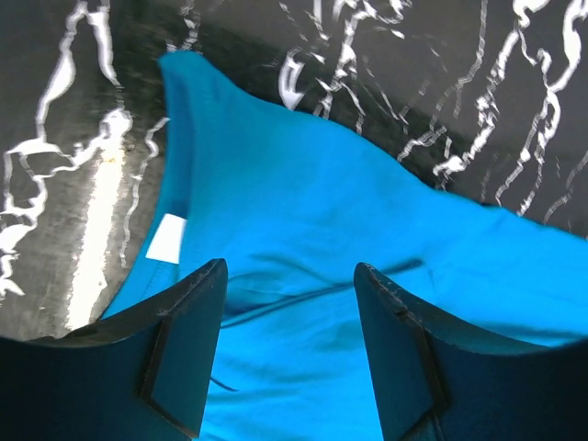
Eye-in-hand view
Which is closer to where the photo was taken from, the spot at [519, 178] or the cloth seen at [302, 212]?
The cloth seen at [302, 212]
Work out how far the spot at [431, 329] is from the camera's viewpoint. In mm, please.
79 millimeters
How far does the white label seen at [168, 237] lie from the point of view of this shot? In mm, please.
190 millimeters
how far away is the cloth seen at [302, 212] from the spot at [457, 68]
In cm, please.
12.3 centimeters
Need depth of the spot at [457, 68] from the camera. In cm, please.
20.6 centimeters
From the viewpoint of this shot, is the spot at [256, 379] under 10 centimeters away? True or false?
False
